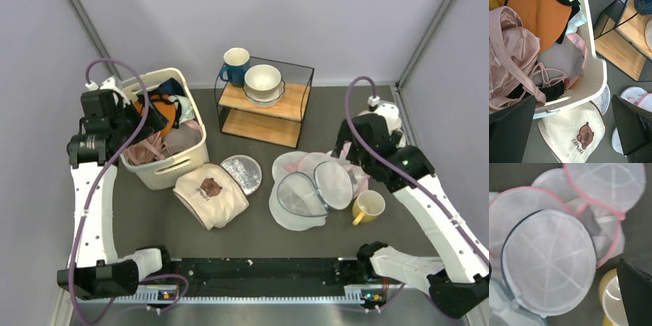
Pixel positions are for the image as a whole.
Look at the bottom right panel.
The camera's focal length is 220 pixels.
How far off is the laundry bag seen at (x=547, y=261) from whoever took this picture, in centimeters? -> 32 centimeters
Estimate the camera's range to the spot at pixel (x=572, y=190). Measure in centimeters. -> 36 centimeters
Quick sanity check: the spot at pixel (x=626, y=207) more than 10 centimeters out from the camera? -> yes
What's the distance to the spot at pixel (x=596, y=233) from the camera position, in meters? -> 0.38 meters
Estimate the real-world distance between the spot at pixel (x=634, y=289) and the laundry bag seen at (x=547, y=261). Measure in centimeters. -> 21 centimeters
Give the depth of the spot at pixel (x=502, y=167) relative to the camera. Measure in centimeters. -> 40 centimeters
